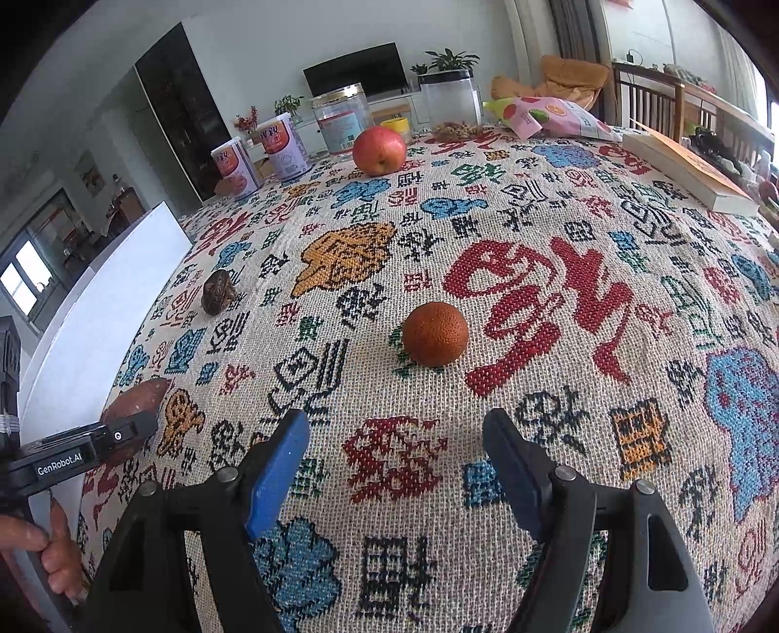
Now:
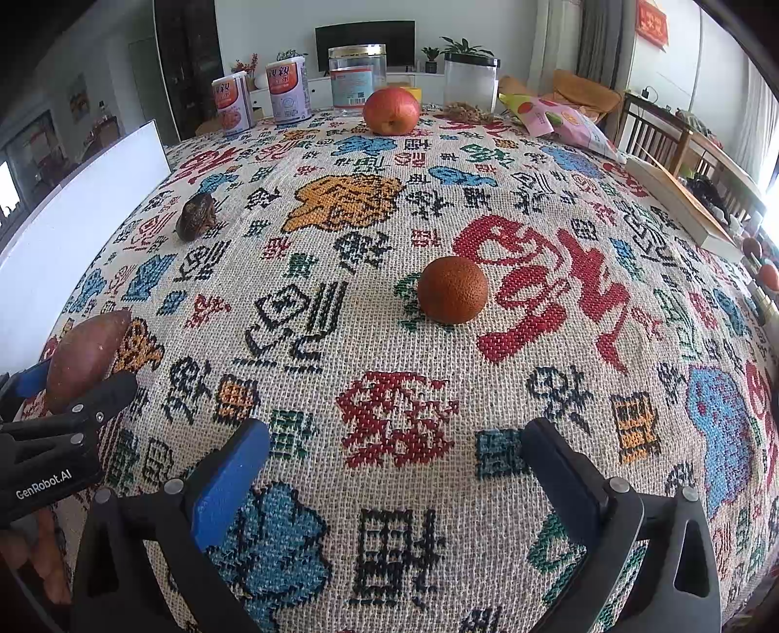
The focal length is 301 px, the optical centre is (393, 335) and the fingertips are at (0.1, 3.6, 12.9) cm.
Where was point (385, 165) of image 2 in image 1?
[379, 209]
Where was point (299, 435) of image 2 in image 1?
[314, 478]
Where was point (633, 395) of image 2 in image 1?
[637, 404]
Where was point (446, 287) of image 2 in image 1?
[424, 335]
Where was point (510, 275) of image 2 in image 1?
[500, 303]
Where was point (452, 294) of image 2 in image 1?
[430, 341]
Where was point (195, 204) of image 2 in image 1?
[213, 283]
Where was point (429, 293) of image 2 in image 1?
[411, 343]
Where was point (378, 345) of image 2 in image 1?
[375, 395]
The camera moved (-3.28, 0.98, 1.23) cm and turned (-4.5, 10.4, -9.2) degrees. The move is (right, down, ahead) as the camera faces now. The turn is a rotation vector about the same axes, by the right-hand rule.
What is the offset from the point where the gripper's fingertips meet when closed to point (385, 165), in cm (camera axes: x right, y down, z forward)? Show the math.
Same point in image 1: (379, 209)
Lens distortion: significant, but it mostly cancels in the depth
Corrected for the turn = (379, 209) rotated by (4.5, -10.4, 9.2) degrees = (346, 172)
Shift in x = 346 - 385 = -39 px
Pixels from centre = 346 - 393 = -47 px
Depth = (focal length * move right - pixels from centre * move ahead) / shift = (301 * (-3.28) - (-47) * 1.23) / (-39) = (-987.28 - (-57.81)) / (-39) = -929.47 / (-39) = 23.8 cm
Right of the camera ~ -0.8 cm
Down from the camera ~ -15.2 cm
From the fingertips = (right, down, depth) - fingertips = (-0.8, -15.2, 23.8) - (0.1, 3.6, 12.9) = (-0.9, -18.8, 10.9) cm
If I closed now, would that point be between the fingertips? no
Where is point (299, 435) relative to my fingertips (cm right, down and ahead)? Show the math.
Same point in image 1: (314, 478)
Lens distortion: too large to triangulate
Depth by eye ~ 11.1 cm
Right of the camera ~ -3.8 cm
Down from the camera ~ 4.0 cm
From the fingertips = (right, down, depth) - fingertips = (-3.8, 4.0, 11.1) - (0.1, 3.6, 12.9) = (-3.9, 0.4, -1.8) cm
If I closed now, would that point be between the fingertips? maybe
